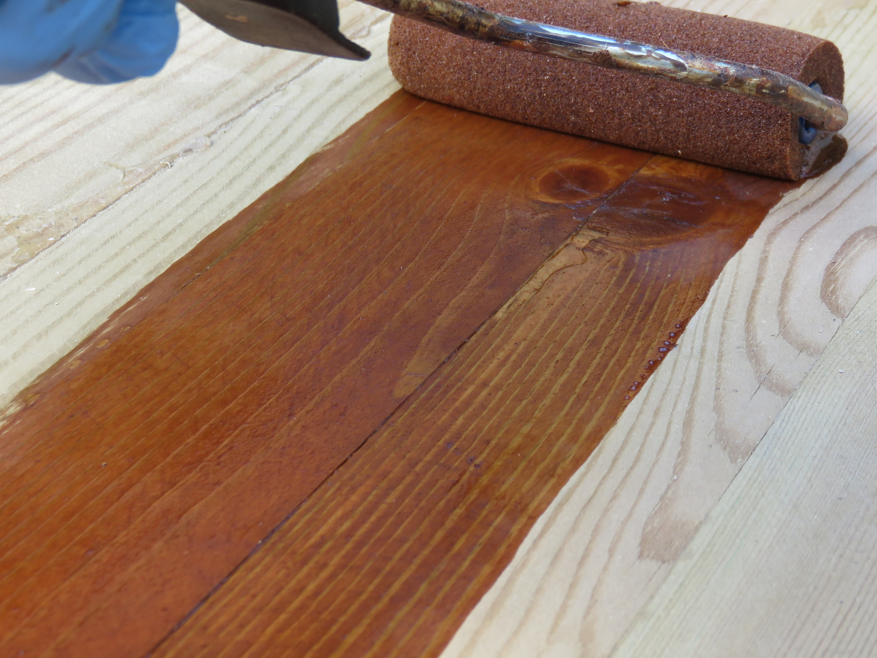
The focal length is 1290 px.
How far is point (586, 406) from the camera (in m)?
0.242
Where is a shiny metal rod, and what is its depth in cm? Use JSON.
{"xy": [587, 45], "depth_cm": 25.7}
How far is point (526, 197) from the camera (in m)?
0.284
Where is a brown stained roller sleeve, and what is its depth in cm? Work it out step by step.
Position in the image: (616, 88)
Endpoints: (391, 33), (842, 139)
Apparent size = sqrt((842 - 391)^2 + (139 - 33)^2) = 463 px
Real size: about 10.6 cm
Depth = focal length * real size / apparent size = 1290 * 10.6 / 463 = 29.5 cm
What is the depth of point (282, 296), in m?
0.261
